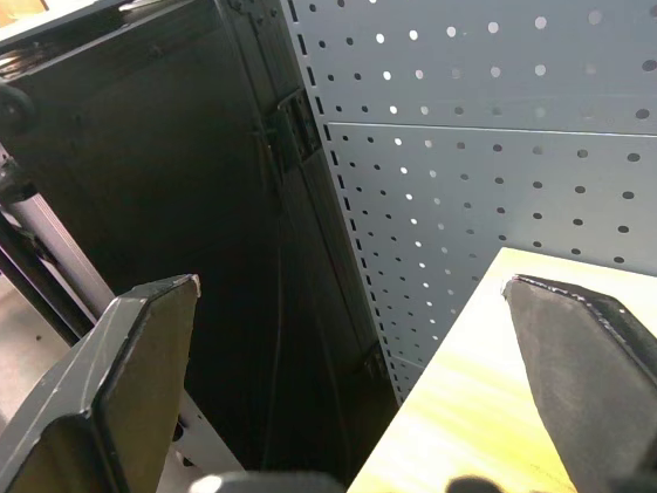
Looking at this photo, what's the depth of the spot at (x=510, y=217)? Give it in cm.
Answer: ~35.2 centimetres.
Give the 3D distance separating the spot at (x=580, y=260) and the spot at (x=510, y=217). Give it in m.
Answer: ~0.057 metres.
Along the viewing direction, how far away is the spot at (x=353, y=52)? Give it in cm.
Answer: ~35.5 centimetres.
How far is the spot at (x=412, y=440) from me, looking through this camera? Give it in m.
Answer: ~0.255 metres.
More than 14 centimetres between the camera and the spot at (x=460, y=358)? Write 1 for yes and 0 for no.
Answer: 1
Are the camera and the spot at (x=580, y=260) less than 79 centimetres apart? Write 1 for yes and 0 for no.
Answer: 1
